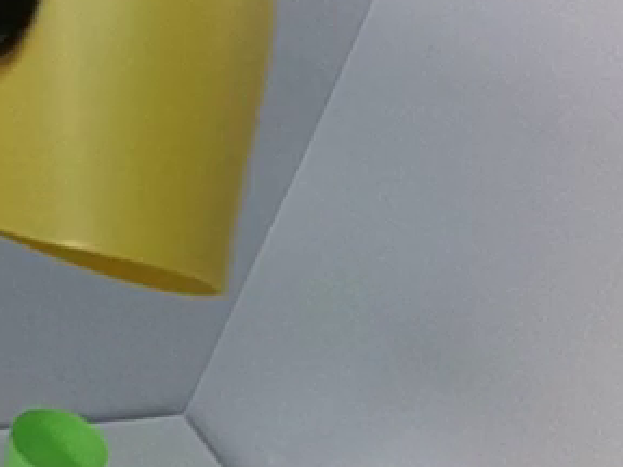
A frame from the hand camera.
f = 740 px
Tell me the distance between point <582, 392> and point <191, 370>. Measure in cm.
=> That's roughly 50.3 centimetres.
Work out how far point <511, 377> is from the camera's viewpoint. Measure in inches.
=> It's 26.2 inches away.
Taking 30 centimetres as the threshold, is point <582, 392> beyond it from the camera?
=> Yep.
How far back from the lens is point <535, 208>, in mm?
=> 657 millimetres or so.
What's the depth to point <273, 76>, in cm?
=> It's about 75.5 centimetres away.
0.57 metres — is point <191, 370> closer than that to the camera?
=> Nope.
